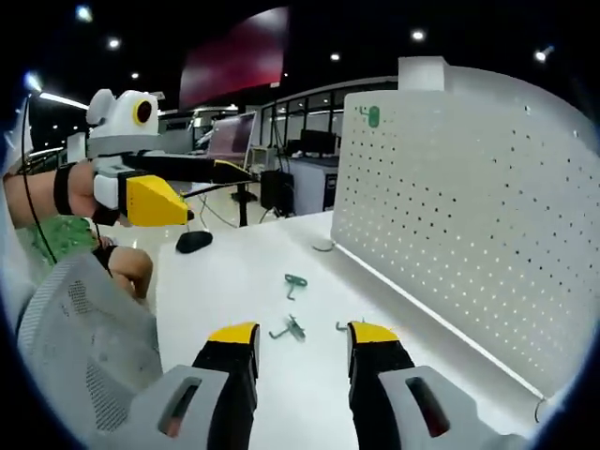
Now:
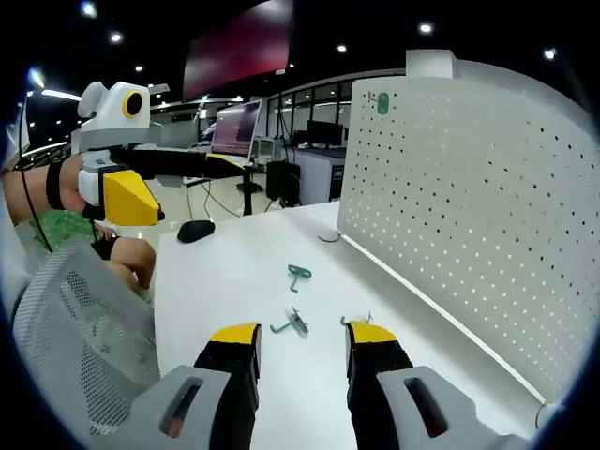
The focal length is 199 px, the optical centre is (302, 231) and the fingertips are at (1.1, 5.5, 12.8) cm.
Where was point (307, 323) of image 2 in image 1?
[304, 329]
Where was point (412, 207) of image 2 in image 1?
[403, 216]
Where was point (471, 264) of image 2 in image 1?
[460, 269]
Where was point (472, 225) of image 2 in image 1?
[461, 232]
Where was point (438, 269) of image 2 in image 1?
[428, 275]
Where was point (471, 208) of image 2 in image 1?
[459, 216]
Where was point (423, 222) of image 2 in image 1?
[413, 231]
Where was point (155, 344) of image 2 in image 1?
[158, 352]
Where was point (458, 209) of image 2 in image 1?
[447, 217]
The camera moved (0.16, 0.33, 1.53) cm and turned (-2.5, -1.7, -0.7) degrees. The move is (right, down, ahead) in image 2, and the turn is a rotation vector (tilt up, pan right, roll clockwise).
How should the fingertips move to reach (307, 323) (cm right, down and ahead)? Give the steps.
Same point in image 1: (304, 329)
Lens distortion: small
With the camera's turn undone = (304, 329) rotated by (2.5, 1.7, 0.7) degrees = (309, 319)
Parallax in y = 319 - 323 = -4 px, too small to triangulate
Estimated depth: about 25.7 cm
Right of the camera: about 0.7 cm
Down from the camera: about 12.9 cm
Offset = (right, down, depth) - fingertips = (0.7, 12.9, 25.7) - (1.1, 5.5, 12.8) = (-0.4, 7.4, 12.9) cm
Between the fingers? no
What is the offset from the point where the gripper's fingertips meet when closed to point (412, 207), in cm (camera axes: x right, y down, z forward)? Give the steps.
Same point in image 1: (403, 216)
Lens distortion: too large to triangulate
Estimated depth: about 29.5 cm
Right of the camera: about 18.5 cm
Down from the camera: about -4.0 cm
Offset = (right, down, depth) - fingertips = (18.5, -4.0, 29.5) - (1.1, 5.5, 12.8) = (17.4, -9.5, 16.7) cm
Between the fingers? no
